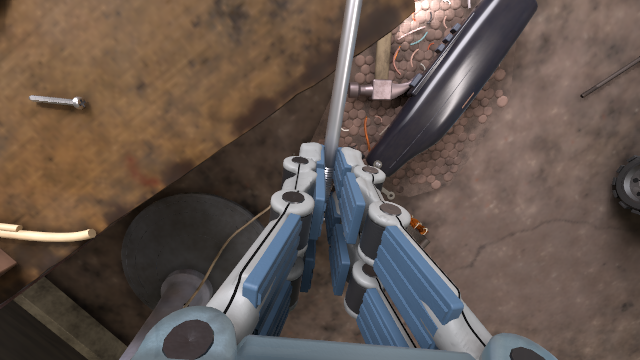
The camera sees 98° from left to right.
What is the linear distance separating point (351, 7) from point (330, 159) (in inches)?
2.96

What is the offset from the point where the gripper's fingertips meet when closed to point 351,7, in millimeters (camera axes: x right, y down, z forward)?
(12, -93, -14)

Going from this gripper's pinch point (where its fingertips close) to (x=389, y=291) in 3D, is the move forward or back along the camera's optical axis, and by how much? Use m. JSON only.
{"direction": "back", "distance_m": 0.062}

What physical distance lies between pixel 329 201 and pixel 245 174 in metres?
0.393

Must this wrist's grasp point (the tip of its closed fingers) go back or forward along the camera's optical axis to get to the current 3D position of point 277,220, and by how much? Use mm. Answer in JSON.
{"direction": "back", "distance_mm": 66}

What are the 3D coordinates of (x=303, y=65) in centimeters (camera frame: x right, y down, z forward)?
(-1.0, -7.0, 17.1)

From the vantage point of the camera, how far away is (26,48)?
0.528ft

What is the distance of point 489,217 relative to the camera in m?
0.575

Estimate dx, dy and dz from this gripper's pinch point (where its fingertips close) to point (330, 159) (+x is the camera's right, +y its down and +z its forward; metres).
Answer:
(0.003, -0.021, 0.006)

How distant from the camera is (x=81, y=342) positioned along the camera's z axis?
53.8 centimetres

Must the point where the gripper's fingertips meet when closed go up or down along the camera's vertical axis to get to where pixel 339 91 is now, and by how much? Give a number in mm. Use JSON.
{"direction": "up", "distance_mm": 56}

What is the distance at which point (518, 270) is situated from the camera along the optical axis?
61.4cm

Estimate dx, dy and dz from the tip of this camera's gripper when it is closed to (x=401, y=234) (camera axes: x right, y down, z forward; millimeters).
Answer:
(22, 7, -62)

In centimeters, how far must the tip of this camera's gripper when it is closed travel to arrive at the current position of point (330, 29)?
10.1

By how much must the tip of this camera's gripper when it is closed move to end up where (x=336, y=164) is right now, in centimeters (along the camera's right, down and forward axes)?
(0.6, -1.8, 0.4)

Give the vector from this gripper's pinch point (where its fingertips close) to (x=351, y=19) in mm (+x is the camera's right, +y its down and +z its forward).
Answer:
(12, -88, -13)

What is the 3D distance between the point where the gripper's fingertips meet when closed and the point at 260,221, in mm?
427

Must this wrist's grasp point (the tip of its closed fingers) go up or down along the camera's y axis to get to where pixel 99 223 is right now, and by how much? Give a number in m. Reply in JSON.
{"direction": "down", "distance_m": 0.020}

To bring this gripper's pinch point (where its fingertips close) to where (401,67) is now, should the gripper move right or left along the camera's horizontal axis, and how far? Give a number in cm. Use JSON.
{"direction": "right", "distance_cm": 13.8}
